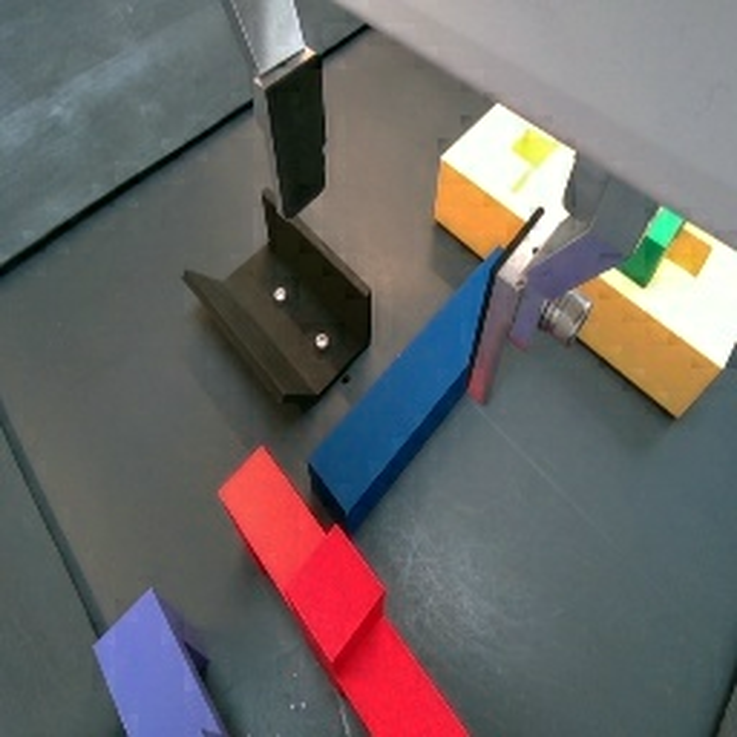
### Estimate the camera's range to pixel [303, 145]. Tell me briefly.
Depth: 17.3cm.

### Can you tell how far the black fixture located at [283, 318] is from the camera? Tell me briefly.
The depth is 36.0cm.

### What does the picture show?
A robot gripper reaches over a dark surface holding colourful blocks and a black V-shaped holder fixed with screws.

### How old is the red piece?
The photo can't tell me how old the red piece is.

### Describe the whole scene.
Gripper fingers extend from the top over a dark grey surface, close to a long blue block and a yellow-orange block with cut-outs. A black angled holder with two screws sits left of the blue block. A red piece with a raised section and a purple piece lie towards the bottom.

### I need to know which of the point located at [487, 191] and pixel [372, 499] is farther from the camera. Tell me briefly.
The more distant is the point located at [487, 191].

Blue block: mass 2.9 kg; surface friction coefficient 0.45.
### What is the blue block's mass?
2.9 kg

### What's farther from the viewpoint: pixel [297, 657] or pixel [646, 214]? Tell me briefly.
Pixel [297, 657] is further.

